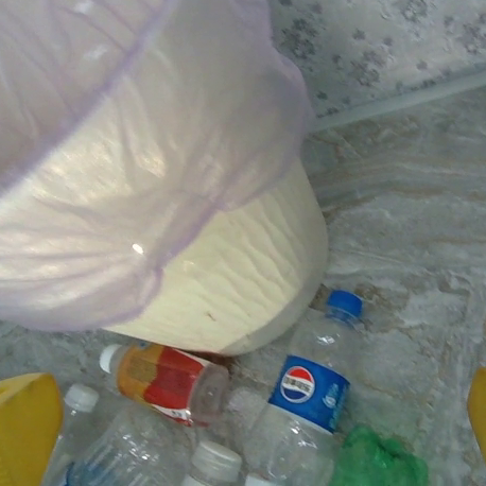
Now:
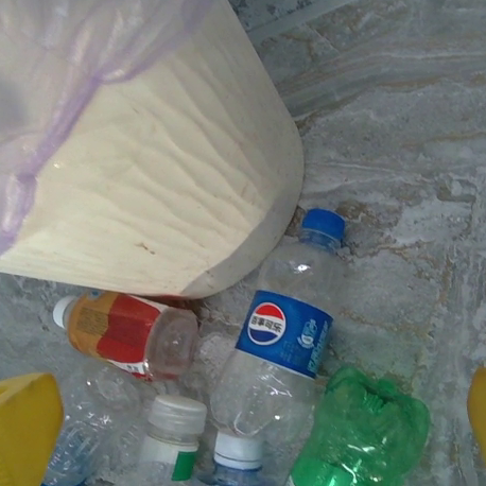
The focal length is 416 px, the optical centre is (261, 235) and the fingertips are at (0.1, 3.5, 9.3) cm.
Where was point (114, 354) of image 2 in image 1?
[159, 401]
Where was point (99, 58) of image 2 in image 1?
[222, 195]
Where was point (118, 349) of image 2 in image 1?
[164, 396]
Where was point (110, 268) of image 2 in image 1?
[179, 330]
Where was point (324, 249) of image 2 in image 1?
[344, 324]
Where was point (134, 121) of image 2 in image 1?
[229, 230]
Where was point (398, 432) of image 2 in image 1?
[404, 484]
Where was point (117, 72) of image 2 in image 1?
[231, 204]
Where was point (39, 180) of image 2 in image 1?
[165, 271]
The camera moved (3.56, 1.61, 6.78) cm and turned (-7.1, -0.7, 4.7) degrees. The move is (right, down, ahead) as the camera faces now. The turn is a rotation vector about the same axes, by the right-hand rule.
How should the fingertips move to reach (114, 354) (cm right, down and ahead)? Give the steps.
Same point in image 1: (159, 401)
Lens distortion: small
Without the rotation = (159, 401) rotated by (7.1, 0.7, -4.7) degrees = (180, 351)
Disparity in x = 180 − 114 = 66 px
Pixels from centre = 180 − 261 = -81 px
Depth = (focal length × move right − pixels from centre × move ahead) ÷ disparity = (416 × 3.56 − (-81) × 6.78) ÷ 66 = (1480.96 − (-549.18)) ÷ 66 = 2030.14 ÷ 66 = 30.8 cm
Right of the camera ≈ -11.0 cm
Down from the camera ≈ 9.0 cm
From the fingertips = (right, down, depth) − fingertips = (-11.0, 9.0, 30.8) − (0.1, 3.5, 9.3) = (-11.1, 5.5, 21.5) cm
Between the fingers? no
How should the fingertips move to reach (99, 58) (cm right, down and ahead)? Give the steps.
Same point in image 1: (222, 195)
Lens distortion: small
Without the rotation = (222, 195) rotated by (7.1, 0.7, -4.7) degrees = (221, 145)
Disparity in x = 221 − 99 = 122 px
Pixels from centre = 221 − 261 = -40 px
Depth = (focal length × move right − pixels from centre × move ahead) ÷ disparity = (416 × 3.56 − (-40) × 6.78) ÷ 122 = (1480.96 − (-271.2)) ÷ 122 = 1752.16 ÷ 122 = 14.4 cm
Right of the camera = (x − centre x) × depth ÷ focal length = (99 − 261) × 14.4 ÷ 416 = -5.6 cm
Down from the camera = (y − centre y) × depth ÷ focal length = (58 − 235) × 14.4 ÷ 416 = -6.1 cm
From the fingertips = (right, down, depth) − fingertips = (-5.6, -6.1, 14.4) − (0.1, 3.5, 9.3) = (-5.7, -9.6, 5.1) cm
Between the fingers? no
